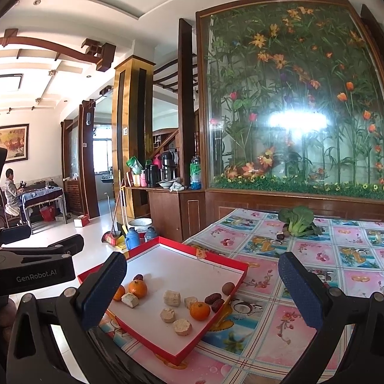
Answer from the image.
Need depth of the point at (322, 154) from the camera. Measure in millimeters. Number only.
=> 1126
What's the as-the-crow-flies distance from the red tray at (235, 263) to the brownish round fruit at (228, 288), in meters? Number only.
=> 0.080
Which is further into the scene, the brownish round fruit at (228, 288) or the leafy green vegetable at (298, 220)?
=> leafy green vegetable
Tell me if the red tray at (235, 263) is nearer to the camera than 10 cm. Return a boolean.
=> False
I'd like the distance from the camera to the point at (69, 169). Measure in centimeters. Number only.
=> 384.1
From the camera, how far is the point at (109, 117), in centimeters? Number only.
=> 461.8
